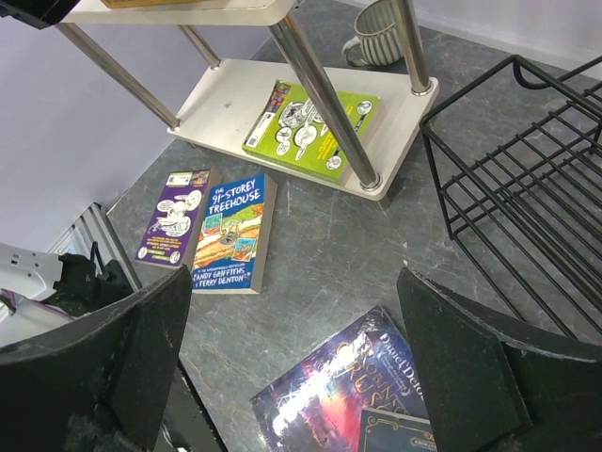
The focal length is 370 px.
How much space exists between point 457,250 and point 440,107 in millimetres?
249

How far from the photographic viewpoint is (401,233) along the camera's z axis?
51.5 cm

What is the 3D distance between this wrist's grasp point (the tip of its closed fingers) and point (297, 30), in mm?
225

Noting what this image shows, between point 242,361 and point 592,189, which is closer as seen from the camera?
point 592,189

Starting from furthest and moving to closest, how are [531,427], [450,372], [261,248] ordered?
[261,248], [450,372], [531,427]

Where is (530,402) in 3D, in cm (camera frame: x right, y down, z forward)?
(4.2, 3.2, 6.6)

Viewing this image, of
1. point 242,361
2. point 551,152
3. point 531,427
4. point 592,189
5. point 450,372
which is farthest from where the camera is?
point 242,361

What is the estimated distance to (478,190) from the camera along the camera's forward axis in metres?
0.493

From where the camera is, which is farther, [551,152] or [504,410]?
[551,152]

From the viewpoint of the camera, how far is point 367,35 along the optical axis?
1.955ft

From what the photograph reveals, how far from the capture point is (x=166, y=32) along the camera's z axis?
30.29 inches

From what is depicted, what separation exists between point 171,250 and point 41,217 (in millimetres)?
398

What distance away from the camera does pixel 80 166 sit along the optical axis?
824 mm

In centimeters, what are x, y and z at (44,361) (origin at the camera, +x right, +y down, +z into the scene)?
(-4.5, 2.4, 6.4)

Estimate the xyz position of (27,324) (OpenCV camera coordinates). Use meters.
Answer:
(-0.601, 0.216, 0.805)

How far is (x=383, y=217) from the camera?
53.7 cm

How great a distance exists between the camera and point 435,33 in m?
0.637

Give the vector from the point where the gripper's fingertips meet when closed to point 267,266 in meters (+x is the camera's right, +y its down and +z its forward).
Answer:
(-0.049, 0.042, 0.442)

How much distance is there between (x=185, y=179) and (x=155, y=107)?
0.477 ft

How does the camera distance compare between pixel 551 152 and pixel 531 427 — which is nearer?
pixel 531 427

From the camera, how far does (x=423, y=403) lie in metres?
0.403

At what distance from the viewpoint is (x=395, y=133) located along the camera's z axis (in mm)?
508

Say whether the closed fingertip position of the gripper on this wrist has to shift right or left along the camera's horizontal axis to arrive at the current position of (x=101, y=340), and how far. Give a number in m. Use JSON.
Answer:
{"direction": "left", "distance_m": 0.043}

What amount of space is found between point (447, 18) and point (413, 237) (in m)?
0.412

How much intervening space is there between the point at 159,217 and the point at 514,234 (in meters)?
0.608

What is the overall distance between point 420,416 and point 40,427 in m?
0.417

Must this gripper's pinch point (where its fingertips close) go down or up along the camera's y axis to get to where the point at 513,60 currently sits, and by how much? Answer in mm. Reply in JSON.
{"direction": "up", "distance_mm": 143}
